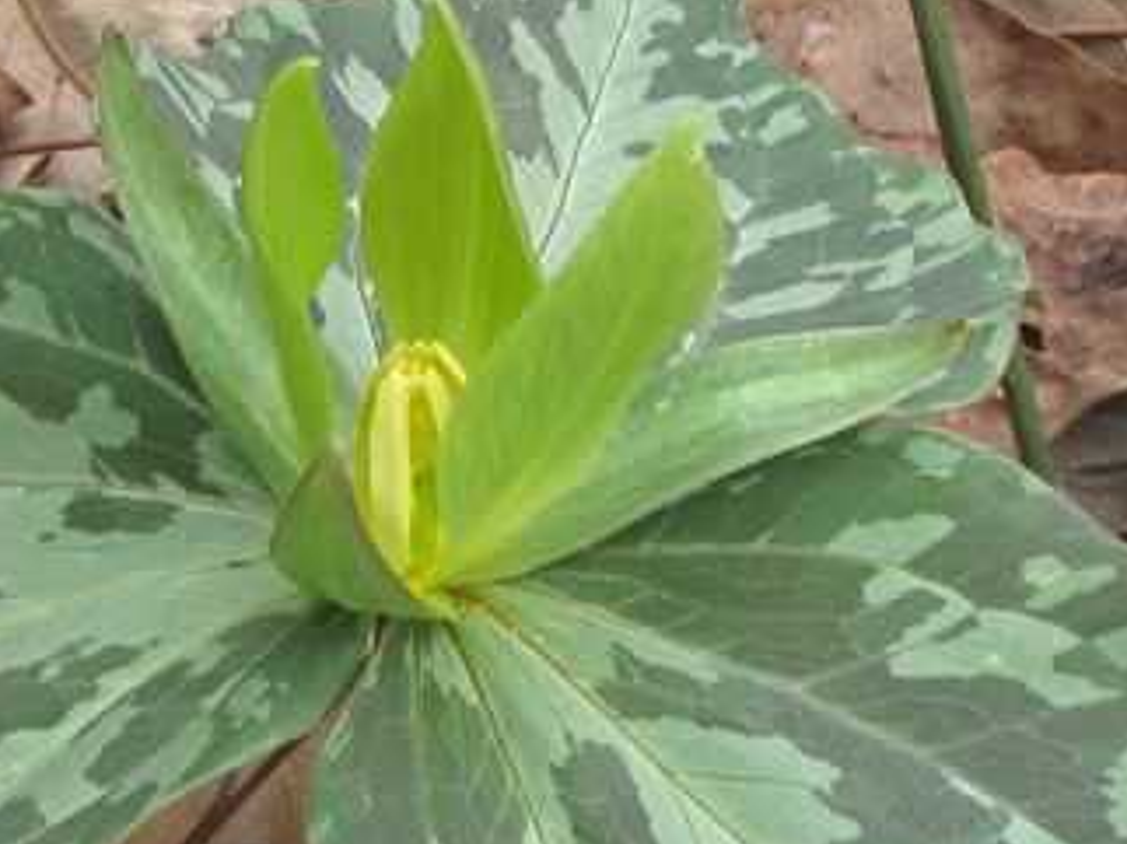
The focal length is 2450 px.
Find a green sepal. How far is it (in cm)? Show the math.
Pixel: (729, 425)
Opposite edges: (488, 565), (974, 323)
Span in pixels = sqrt((974 - 488)^2 + (565 - 323)^2) = 543 px
True span ≈ 4.8 cm
Depth = focal length * true span / span in pixels = 2450 * 4.8 / 543 = 21.7 cm
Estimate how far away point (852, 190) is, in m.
0.247
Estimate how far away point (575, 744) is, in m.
0.215
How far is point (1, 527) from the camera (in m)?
0.222
